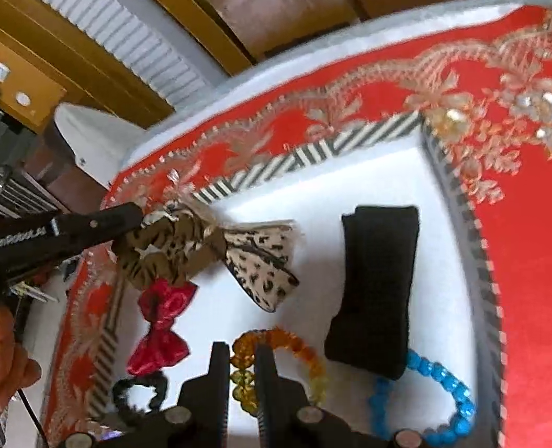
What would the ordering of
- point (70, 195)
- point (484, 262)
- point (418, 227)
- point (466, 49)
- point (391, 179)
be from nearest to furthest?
point (484, 262)
point (418, 227)
point (391, 179)
point (466, 49)
point (70, 195)

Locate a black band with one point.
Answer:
(376,289)

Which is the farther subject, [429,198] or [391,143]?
[391,143]

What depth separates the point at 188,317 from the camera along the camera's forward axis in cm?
27.5

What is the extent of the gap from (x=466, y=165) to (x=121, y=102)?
3.721 feet

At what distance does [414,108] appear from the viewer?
0.884 feet

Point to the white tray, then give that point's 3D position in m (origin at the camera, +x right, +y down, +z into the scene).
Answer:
[450,185], at (0.117, -0.029, 0.191)

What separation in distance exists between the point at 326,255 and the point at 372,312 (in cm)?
7.8

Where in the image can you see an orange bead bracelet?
(303,357)

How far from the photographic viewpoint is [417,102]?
0.271m

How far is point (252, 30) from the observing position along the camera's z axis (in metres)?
0.796

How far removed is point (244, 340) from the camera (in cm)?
14.2

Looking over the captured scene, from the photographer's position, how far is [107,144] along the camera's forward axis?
2.762 feet

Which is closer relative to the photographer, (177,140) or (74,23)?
(177,140)

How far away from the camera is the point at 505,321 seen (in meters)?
0.148

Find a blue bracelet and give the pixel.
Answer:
[450,399]

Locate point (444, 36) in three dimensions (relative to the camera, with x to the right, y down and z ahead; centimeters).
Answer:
(20.8, -23.3, 30.0)

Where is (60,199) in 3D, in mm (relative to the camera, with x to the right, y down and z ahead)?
(-807, -121, 1020)

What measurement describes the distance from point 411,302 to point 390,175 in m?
0.103

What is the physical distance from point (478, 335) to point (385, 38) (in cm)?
36.7

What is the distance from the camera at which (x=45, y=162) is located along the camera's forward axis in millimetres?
895

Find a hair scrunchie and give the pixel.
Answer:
(167, 247)

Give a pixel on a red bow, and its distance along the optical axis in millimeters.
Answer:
[161,331], 266 millimeters
